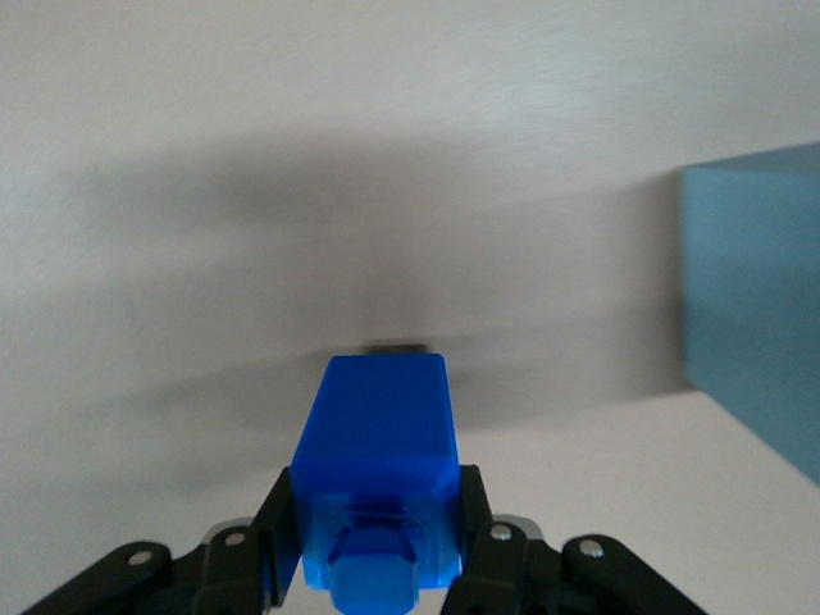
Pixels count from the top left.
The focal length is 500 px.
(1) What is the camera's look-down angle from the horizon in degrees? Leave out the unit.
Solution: 74
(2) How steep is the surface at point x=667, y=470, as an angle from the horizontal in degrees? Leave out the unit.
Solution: 0
